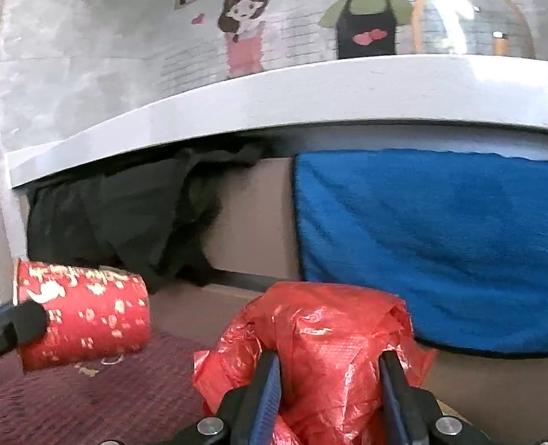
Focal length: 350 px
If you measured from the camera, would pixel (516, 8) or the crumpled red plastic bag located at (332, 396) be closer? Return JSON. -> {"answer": "crumpled red plastic bag located at (332, 396)"}
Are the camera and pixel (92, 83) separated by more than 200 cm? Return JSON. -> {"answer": false}
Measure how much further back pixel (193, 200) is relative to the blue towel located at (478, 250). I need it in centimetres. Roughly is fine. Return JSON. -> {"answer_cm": 11}
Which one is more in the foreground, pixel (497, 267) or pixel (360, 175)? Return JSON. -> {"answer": "pixel (497, 267)"}
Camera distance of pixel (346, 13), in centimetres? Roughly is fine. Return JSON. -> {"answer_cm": 79}
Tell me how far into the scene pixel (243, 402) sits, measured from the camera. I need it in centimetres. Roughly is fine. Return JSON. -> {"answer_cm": 8}
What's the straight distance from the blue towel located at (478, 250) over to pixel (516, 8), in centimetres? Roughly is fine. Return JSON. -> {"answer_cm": 70}
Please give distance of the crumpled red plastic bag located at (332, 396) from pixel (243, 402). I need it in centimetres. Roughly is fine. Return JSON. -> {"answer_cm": 3}
